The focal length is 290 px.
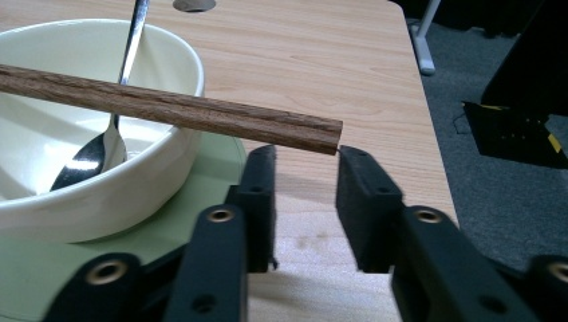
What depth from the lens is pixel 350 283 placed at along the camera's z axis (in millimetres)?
145

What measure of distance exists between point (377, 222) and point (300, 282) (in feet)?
0.273

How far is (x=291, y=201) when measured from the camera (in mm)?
173

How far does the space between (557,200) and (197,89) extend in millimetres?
1314

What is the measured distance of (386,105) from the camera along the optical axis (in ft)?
0.777

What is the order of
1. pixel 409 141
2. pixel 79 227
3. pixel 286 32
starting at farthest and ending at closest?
pixel 286 32
pixel 409 141
pixel 79 227

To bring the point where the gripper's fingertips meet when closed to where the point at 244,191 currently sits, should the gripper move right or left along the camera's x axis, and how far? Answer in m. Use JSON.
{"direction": "left", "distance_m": 0.019}

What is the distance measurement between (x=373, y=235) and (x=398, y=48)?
27.6cm

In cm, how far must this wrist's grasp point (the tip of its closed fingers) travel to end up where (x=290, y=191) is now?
6.7

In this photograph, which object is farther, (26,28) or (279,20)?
(279,20)

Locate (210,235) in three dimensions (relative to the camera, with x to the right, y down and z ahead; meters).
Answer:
(-0.016, 0.016, 0.063)

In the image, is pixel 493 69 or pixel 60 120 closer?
pixel 60 120

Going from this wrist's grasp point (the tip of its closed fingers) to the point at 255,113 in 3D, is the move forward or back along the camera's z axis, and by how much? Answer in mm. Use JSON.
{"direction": "back", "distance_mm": 26}

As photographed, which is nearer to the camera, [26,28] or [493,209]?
[26,28]

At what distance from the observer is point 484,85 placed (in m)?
1.394

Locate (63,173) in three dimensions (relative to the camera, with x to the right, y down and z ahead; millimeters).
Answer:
(-106, 6, 140)

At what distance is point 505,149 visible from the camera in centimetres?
109.6

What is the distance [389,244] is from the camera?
0.254 feet

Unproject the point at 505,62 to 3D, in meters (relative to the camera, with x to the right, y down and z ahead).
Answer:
(0.843, -0.373, 1.096)

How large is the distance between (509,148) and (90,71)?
1347mm

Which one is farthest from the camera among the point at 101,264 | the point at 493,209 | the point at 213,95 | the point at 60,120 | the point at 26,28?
the point at 493,209

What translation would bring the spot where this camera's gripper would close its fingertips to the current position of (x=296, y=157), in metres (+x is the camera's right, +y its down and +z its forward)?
(0.000, -0.009, 0.083)

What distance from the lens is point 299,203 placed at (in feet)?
0.567

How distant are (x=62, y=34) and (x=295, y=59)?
0.178m

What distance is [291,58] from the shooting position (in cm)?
27.4

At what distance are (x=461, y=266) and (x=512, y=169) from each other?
129.3 cm

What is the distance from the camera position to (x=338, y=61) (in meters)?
0.275
